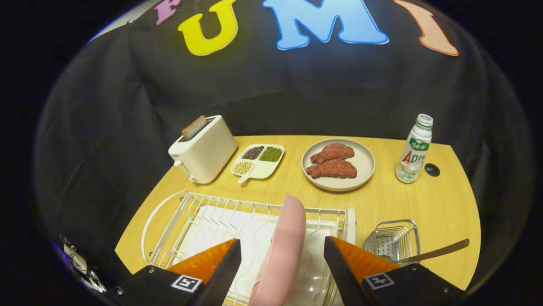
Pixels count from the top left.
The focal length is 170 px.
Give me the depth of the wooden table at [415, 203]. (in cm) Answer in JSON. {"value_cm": 27.6}
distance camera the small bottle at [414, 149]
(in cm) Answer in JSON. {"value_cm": 27.4}
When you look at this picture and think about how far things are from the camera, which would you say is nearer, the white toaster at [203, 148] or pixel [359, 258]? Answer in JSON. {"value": "pixel [359, 258]"}
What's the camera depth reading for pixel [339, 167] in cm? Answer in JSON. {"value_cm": 43.1}
